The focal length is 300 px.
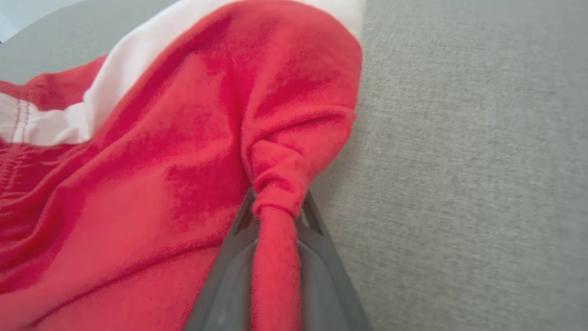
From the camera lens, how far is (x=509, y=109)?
0.452 ft

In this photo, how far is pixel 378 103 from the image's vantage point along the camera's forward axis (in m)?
0.156

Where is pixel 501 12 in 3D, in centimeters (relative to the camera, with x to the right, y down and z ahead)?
(13.4, -9.9, 19.3)

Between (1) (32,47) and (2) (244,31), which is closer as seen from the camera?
(2) (244,31)

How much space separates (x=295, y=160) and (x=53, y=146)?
11.4 centimetres

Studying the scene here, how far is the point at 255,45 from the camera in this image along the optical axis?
0.098 metres

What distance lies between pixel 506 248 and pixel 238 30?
0.383ft

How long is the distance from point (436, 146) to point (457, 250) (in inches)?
1.91

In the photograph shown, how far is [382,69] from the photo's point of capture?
0.174 m

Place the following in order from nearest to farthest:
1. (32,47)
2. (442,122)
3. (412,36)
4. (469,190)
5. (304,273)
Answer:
(304,273), (469,190), (442,122), (412,36), (32,47)

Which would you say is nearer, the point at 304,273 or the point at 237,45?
the point at 304,273

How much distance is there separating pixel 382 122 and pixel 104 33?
0.302m

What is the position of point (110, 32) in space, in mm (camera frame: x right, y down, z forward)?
(-186, -135, 300)

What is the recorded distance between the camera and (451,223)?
0.110 metres

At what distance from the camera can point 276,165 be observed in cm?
8.6

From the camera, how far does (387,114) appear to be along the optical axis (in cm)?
15.0

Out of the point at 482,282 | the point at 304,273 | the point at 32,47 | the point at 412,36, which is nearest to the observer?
the point at 304,273

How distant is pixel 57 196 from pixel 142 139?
42 mm

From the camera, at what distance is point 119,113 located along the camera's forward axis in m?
0.110

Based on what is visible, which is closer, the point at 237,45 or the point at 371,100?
the point at 237,45

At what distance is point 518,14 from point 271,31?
0.183m

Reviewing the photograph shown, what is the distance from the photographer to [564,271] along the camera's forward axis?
9.3cm

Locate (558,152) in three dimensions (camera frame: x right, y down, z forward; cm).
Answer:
(10.8, -0.5, 11.9)
